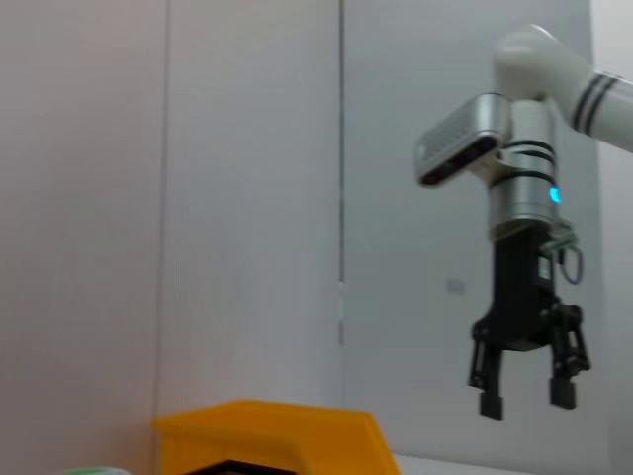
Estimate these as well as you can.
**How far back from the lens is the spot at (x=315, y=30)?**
0.995 m

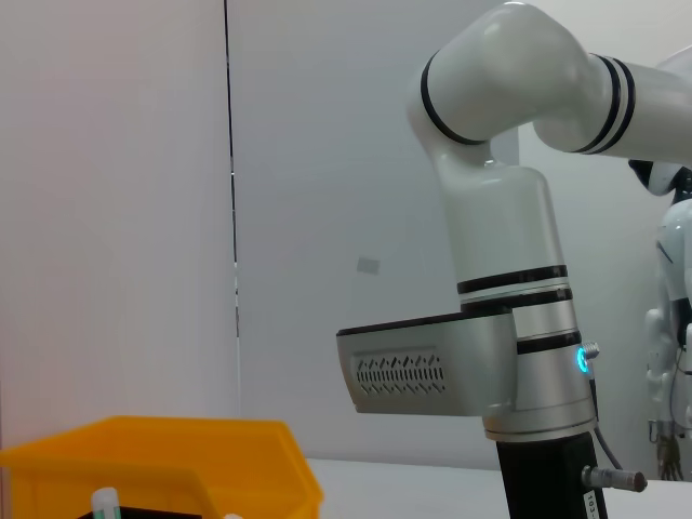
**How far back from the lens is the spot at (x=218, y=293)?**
0.903 m

